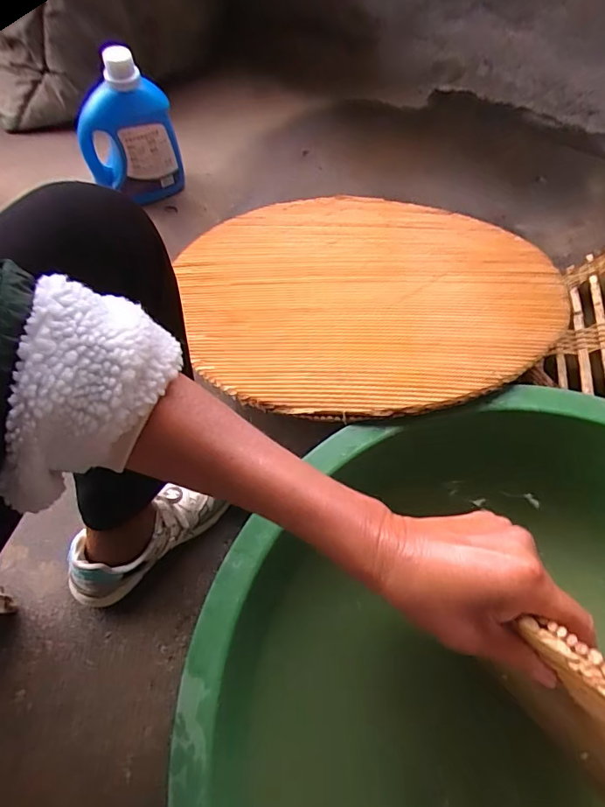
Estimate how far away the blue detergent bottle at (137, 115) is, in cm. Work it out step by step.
Endpoints: (107, 45), (144, 205)
Real span ≈ 32.2 cm
Apparent span = √((144 − 107)² + (205 − 45)²) = 164 px
Focal length ≈ 500 px
Distance from the camera = focal length × real span / apparent span = 500 × 32.2 / 164 = 98.2 cm
